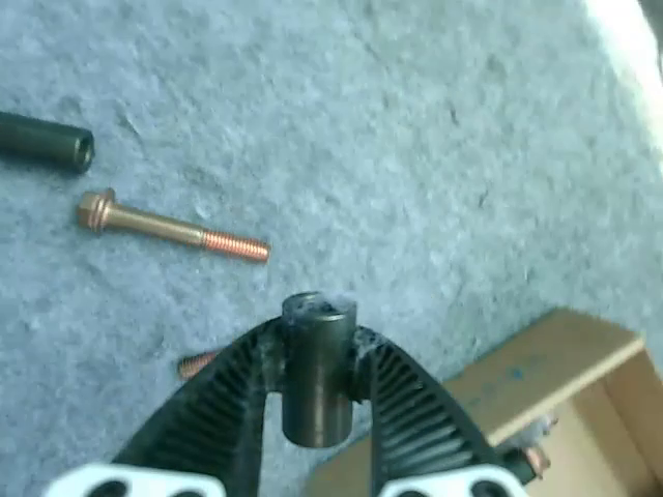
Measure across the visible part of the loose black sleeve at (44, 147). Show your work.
True span ~ 1.6 cm
Edges: (41, 164), (50, 121)
Span in pixels = sqrt((50 - 41)**2 + (164 - 121)**2) = 44 px
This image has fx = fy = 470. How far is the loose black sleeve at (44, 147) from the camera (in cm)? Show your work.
Distance = focal length * true span / span in pixels = 470 * 1.6 / 44 = 17.1 cm
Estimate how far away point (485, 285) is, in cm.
22.5
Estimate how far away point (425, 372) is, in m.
0.10
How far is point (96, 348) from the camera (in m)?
0.20
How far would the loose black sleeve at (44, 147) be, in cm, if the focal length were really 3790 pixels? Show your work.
Distance = focal length * true span / span in pixels = 3790 * 1.6 / 44 = 137.8 cm
